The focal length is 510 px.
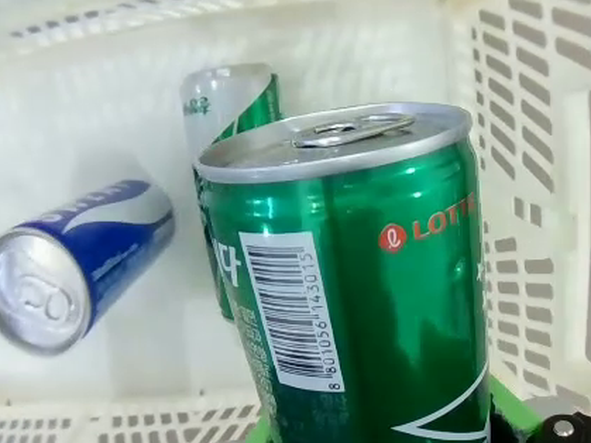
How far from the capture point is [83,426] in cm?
29.6

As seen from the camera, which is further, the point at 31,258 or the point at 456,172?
the point at 31,258

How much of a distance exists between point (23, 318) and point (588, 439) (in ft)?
0.636

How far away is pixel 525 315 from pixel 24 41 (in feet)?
0.994

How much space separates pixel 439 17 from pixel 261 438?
0.260 metres

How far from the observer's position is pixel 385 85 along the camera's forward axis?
0.292 meters

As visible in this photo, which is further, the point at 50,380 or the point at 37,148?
the point at 50,380

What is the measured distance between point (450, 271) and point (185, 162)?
241 millimetres

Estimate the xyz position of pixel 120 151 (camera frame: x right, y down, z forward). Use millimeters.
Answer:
(-108, -43, 300)

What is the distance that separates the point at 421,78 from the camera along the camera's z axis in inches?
11.44

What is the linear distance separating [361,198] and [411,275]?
15 mm

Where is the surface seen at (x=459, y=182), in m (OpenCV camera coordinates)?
(0.027, -0.007, 0.081)

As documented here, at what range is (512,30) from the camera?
202mm

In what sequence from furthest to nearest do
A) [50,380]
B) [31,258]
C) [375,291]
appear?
[50,380] → [31,258] → [375,291]

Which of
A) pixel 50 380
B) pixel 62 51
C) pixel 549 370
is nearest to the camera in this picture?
pixel 549 370

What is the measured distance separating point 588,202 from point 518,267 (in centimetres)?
7.4

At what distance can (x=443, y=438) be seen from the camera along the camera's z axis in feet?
0.293

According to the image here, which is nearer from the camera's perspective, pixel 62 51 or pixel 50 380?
pixel 62 51

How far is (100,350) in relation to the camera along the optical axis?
325 millimetres

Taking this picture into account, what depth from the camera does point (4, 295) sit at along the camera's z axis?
179mm

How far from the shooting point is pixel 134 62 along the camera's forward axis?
28.9 cm

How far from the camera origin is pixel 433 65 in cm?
28.9

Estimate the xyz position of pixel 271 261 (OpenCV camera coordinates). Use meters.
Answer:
(-0.004, 0.006, 0.082)
